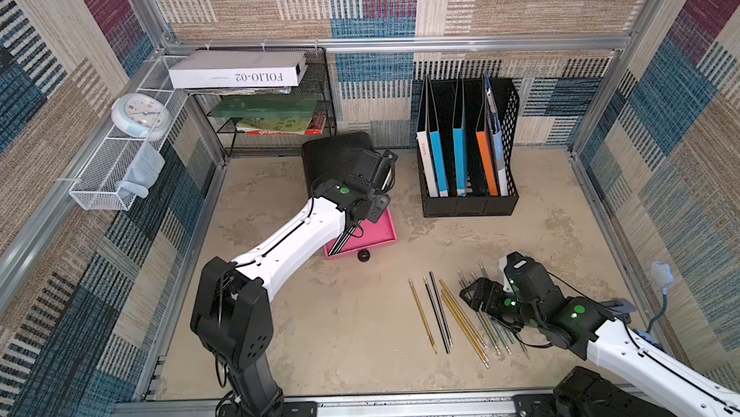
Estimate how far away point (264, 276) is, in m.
0.48
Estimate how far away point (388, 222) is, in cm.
90.6
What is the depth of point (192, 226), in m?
1.10
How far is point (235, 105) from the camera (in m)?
1.00
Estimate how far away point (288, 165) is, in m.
1.20
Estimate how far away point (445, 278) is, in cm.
94.1
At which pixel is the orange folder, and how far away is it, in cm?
(481, 136), 86.7 cm
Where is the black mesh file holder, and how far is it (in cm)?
(505, 90), 105.2 cm
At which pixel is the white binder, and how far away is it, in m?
(425, 149), 0.882 m
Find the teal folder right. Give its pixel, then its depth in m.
(460, 131), 0.842 m
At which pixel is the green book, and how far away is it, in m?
(296, 104), 1.045 m
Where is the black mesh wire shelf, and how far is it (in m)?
(243, 121), 1.016 m
